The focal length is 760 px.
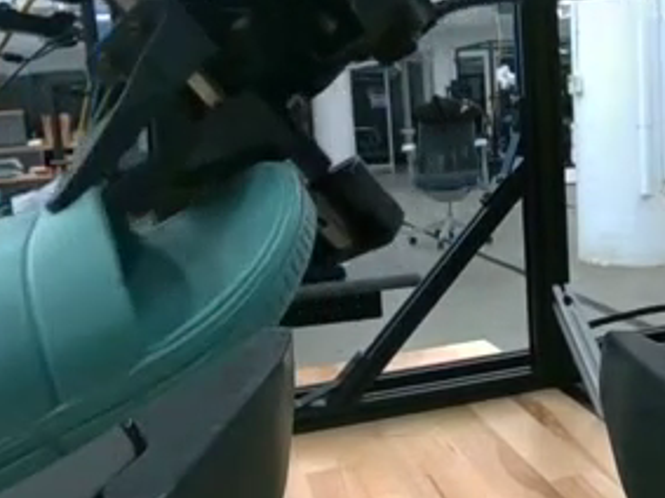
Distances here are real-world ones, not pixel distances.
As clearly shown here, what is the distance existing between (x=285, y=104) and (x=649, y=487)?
20.7 cm

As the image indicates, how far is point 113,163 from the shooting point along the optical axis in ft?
0.801

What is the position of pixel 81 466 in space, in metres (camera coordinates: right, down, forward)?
(-0.022, 0.019, 0.067)

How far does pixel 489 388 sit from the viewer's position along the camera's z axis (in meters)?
0.785

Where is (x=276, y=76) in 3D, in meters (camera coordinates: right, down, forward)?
(-0.020, -0.062, 0.273)

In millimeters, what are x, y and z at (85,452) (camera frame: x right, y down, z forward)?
(-22, 18, 71)

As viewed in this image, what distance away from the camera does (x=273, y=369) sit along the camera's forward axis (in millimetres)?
92

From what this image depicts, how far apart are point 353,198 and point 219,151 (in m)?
0.060

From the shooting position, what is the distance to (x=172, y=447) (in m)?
0.071

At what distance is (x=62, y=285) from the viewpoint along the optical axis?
20.5 centimetres

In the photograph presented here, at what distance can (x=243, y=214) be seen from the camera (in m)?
0.248

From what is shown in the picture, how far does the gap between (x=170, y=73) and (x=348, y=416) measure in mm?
558

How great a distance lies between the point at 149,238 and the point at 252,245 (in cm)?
4.0

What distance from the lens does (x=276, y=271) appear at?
0.746 feet

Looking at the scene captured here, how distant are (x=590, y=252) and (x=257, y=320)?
152.06 inches

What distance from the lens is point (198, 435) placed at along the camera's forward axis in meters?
0.074

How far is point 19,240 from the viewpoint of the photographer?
21.7 cm

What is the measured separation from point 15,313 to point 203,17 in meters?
0.118
